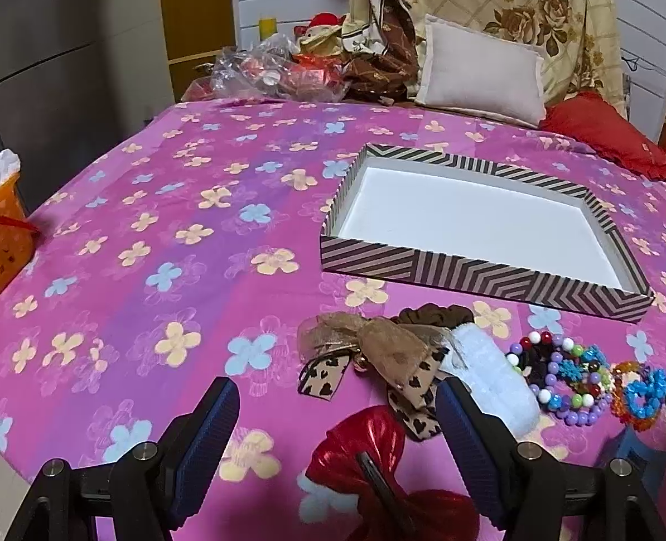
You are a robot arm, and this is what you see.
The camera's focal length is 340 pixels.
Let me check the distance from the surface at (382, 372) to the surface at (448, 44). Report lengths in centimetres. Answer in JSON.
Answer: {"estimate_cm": 108.8}
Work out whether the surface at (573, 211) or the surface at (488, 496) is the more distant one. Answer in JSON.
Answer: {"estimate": "surface at (573, 211)"}
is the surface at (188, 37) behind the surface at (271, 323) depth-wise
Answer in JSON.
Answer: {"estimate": true}
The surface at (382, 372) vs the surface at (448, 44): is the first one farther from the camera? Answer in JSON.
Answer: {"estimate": false}
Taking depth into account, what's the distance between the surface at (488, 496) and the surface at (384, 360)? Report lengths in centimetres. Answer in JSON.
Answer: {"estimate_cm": 10.9}
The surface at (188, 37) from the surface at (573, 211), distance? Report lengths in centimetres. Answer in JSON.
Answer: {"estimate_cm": 143.8}
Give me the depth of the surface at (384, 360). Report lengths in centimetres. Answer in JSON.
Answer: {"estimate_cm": 17.2}
